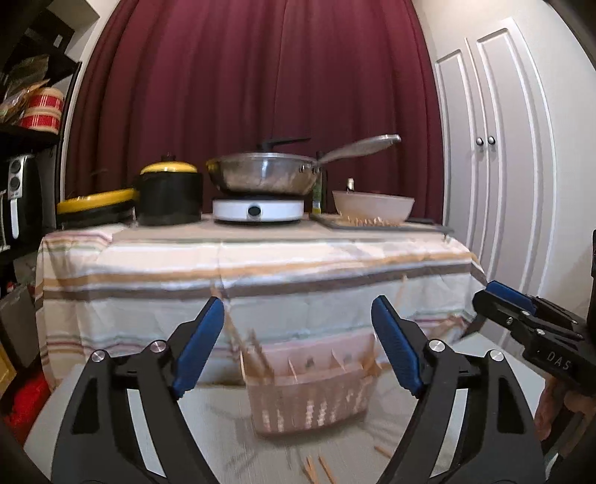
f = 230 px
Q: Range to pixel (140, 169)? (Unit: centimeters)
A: 74.7 cm
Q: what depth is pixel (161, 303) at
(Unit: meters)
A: 0.384 m
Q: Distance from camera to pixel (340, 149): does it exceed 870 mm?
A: no
